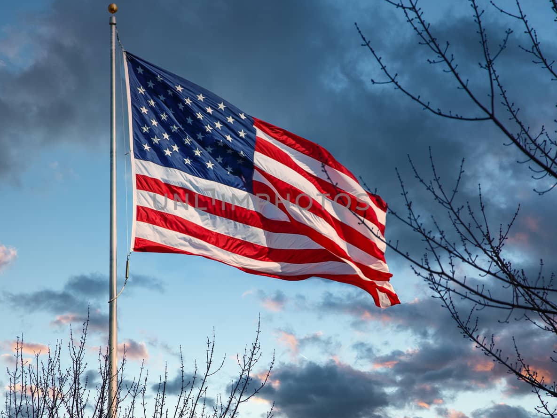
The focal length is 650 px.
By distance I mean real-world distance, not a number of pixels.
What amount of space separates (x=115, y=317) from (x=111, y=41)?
503 centimetres

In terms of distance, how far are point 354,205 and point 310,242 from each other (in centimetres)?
123

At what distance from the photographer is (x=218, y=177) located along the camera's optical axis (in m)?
11.8

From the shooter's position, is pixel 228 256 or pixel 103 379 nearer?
pixel 103 379

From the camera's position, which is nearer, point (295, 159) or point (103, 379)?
point (103, 379)

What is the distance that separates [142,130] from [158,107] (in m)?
0.63

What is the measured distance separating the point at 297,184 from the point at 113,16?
4.69m

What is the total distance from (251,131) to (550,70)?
726 cm

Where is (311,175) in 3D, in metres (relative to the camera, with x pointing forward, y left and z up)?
(12.90, -0.66, 0.68)

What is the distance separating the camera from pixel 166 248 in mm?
10718

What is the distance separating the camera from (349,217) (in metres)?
12.6

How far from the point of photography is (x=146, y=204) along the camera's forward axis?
10.7 meters

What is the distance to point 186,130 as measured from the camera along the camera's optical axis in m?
11.8

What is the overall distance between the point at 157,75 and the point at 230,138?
1770mm

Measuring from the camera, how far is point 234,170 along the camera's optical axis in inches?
476

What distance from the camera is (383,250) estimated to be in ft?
39.5

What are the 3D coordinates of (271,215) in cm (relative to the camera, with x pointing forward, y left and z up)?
(1212, 13, -12)

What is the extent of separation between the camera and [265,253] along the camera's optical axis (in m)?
11.9

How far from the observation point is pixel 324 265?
12235 mm

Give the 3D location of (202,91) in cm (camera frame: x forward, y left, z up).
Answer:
(1213, 143, 222)

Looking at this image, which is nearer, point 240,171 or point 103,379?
point 103,379
